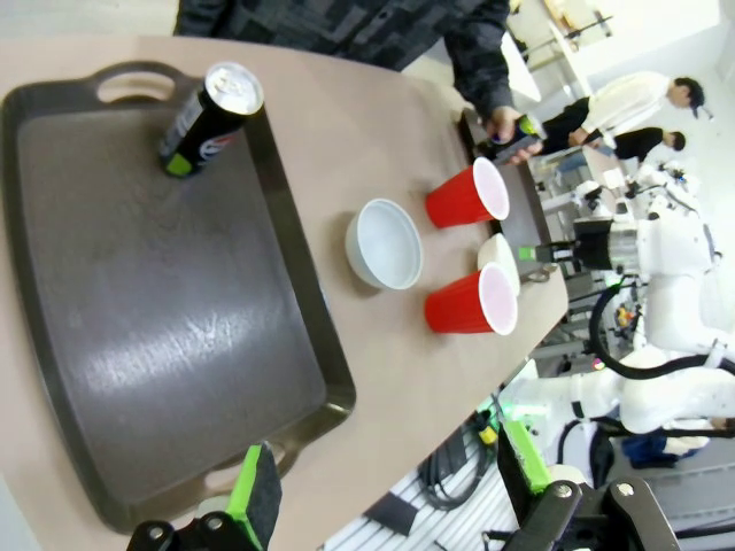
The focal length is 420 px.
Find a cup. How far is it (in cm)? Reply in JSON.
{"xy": [471, 198], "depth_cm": 57.1}
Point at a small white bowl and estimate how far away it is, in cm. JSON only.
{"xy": [384, 241], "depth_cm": 55.6}
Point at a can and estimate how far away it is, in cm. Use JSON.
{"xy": [227, 96], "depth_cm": 29.8}
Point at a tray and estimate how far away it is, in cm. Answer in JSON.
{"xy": [182, 330], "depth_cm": 36.1}
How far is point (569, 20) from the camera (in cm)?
418.3
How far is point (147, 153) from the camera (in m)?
0.362
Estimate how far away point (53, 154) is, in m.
0.289
